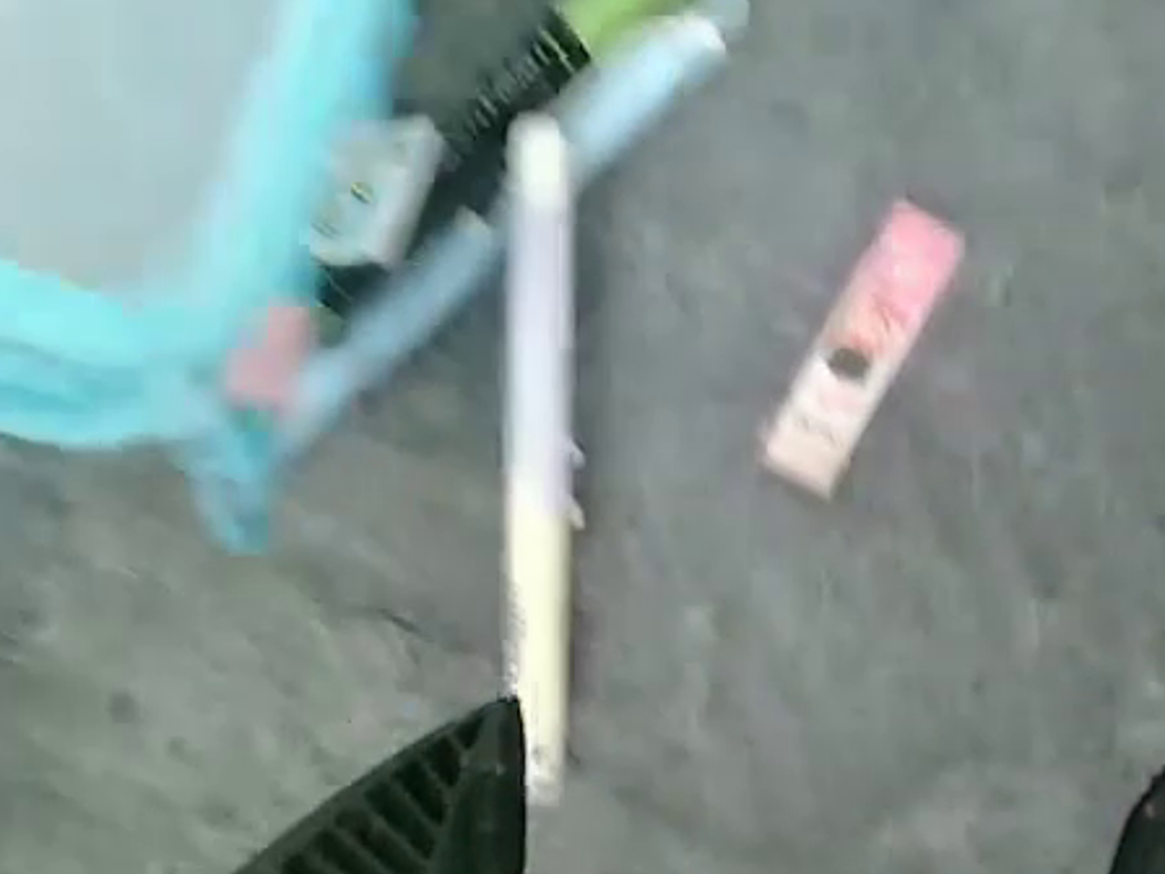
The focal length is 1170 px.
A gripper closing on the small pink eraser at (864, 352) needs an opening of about 1.9 centimeters.
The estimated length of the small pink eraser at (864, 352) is 6.2 centimeters.
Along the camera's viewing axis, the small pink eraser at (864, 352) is 24.4 centimeters out.
